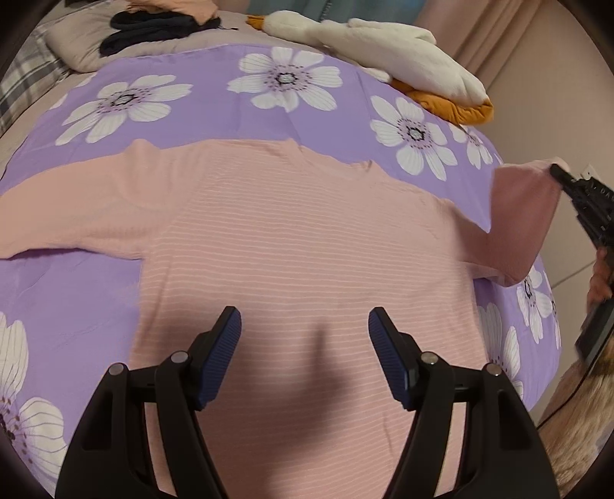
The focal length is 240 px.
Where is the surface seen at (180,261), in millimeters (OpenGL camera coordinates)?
(-98, -8, -164)

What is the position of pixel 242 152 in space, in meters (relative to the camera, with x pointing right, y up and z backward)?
(-0.076, 0.115, -0.251)

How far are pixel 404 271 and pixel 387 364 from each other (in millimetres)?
172

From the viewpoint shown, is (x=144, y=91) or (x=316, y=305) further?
(x=144, y=91)

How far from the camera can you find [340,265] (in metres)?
0.21

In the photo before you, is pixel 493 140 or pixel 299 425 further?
pixel 493 140

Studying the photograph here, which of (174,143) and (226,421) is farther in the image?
(174,143)

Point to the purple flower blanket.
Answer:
(215, 104)

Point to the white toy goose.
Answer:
(383, 50)

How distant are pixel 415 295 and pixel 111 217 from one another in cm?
30.6

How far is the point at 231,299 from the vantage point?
16.5cm

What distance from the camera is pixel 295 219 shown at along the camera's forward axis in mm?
223

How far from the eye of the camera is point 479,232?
0.34 meters

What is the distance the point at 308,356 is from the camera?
16.2 cm

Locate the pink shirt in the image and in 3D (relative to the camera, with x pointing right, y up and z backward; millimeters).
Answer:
(300, 245), at (-7, 5, -210)

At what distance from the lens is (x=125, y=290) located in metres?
0.14

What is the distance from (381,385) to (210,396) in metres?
0.15

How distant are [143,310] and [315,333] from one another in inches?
5.14

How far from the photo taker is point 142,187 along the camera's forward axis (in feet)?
0.59

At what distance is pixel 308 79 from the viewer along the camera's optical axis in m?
0.40
